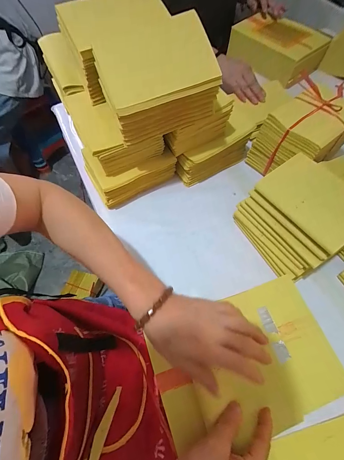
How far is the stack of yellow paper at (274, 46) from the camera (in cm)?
70.3
